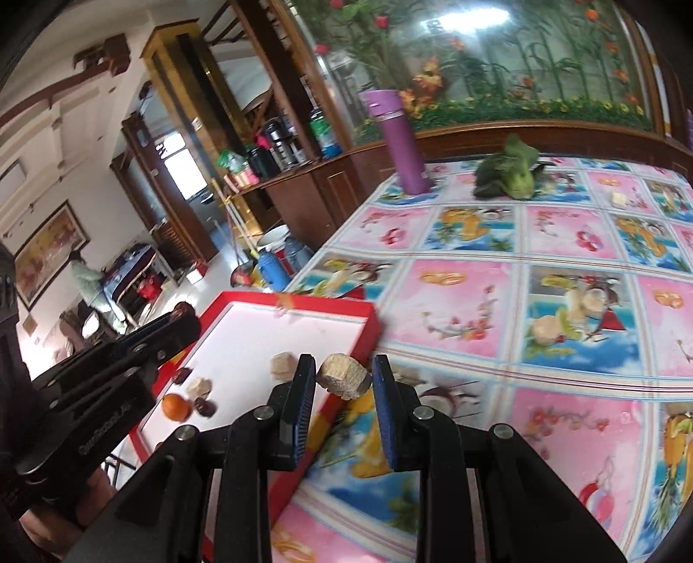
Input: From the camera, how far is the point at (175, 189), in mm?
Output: I'd estimate 2846mm.
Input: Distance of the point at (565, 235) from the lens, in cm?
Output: The depth is 24.5cm.
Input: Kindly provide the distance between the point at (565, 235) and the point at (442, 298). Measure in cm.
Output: Looks like 19.5cm.
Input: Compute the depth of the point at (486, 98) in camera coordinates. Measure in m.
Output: 0.864m.
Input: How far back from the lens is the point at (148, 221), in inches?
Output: Looks like 140.5in.
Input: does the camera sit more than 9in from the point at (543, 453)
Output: no
